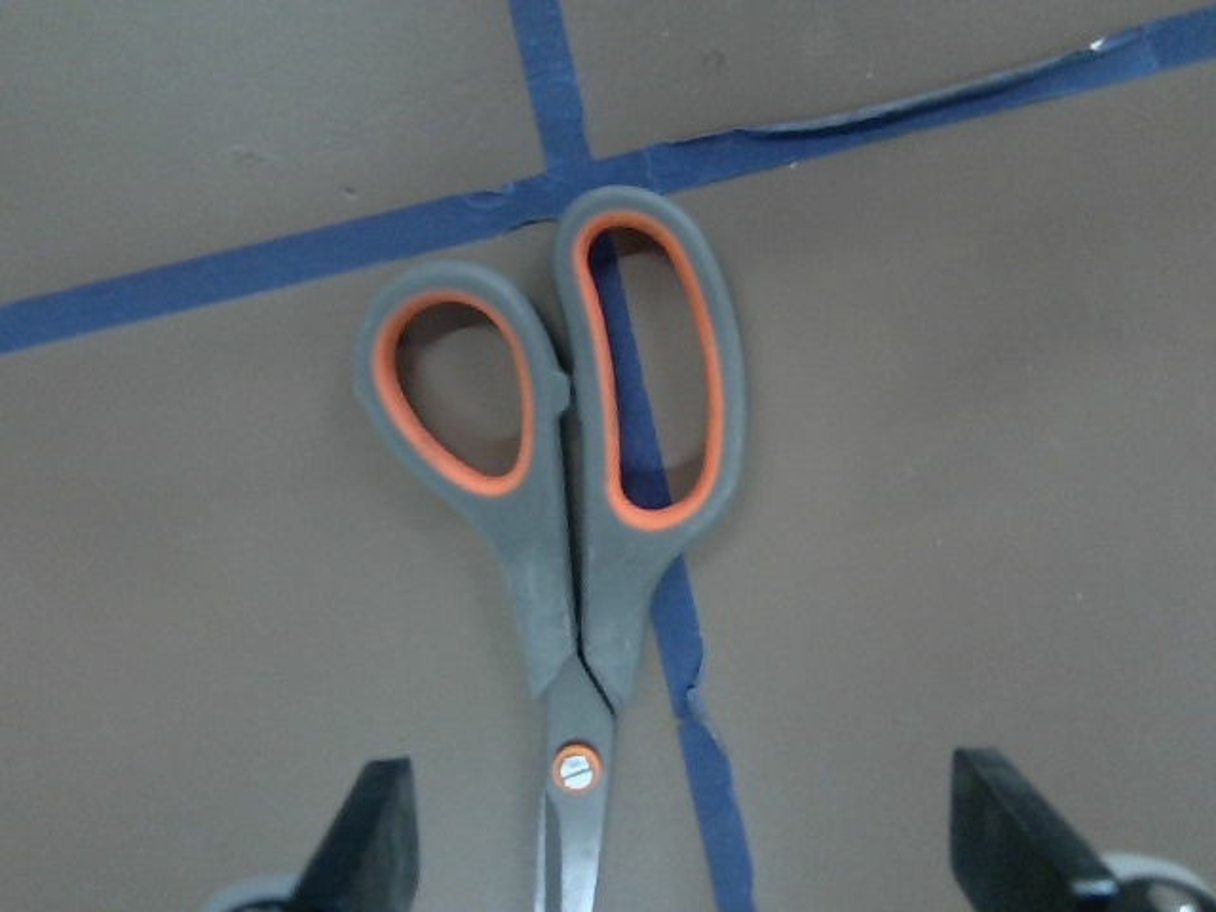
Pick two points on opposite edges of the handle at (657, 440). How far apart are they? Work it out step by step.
Physical span: about 3.4 cm
Edge pixels: (583, 446), (744, 435)
Apparent span = sqrt((744 - 583)^2 + (446 - 435)^2) = 161 px
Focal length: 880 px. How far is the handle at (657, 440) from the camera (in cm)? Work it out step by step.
Distance from the camera = focal length * physical span / apparent span = 880 * 3.4 / 161 = 18.6 cm
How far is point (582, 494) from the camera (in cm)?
18.5
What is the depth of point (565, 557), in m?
0.18
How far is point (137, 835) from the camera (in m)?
0.20
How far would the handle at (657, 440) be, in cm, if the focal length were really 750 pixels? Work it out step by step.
Distance from the camera = focal length * physical span / apparent span = 750 * 3.4 / 161 = 15.8 cm
